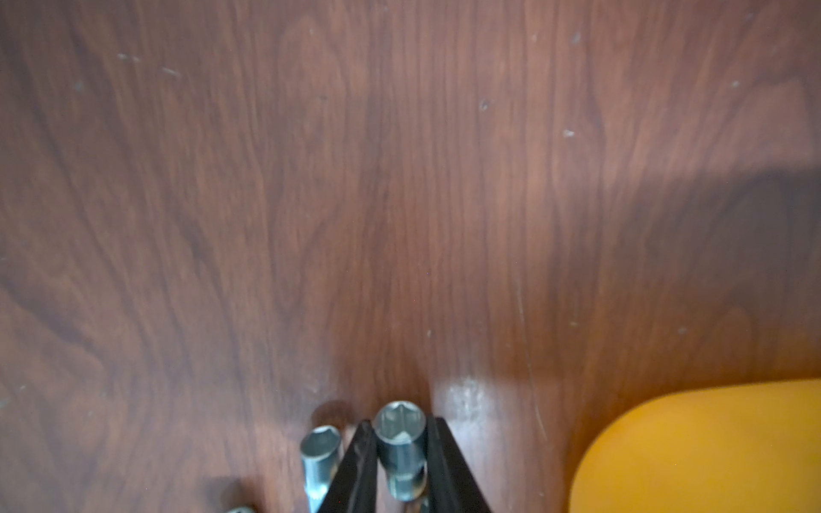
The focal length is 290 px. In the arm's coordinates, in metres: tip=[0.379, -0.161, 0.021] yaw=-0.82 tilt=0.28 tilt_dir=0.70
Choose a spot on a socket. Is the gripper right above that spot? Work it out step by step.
Socket: at (403, 443)
Spot straight below the gripper: (406, 422)
Gap right in the image ≈ -0.001 m
Gap up in the image ≈ 0.001 m
Image right, in the arm's axes = (cos(yaw), sin(yaw)) = (cos(-0.82), sin(-0.82)) = (0.682, -0.731)
Image up, in the arm's axes = (-sin(yaw), cos(yaw)) = (0.731, 0.682)
Move = gap right * image right + gap up * image up = -0.001 * (0.682, -0.731) + 0.001 * (0.731, 0.682) = (0.000, 0.001) m
Target = tip + move = (0.379, -0.161) + (0.000, 0.001) = (0.379, -0.160) m
Distance to move = sqrt(0.000^2 + 0.001^2) = 0.001 m
Lined up (within 0.02 m)? 0.001 < 0.02, so yes
